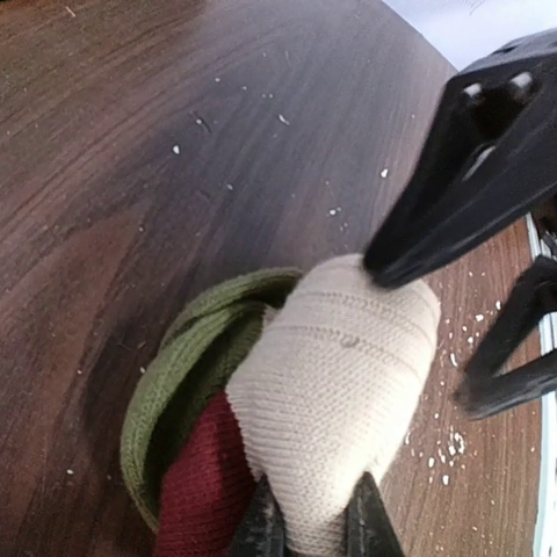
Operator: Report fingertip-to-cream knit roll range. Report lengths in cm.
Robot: 3.6 centimeters
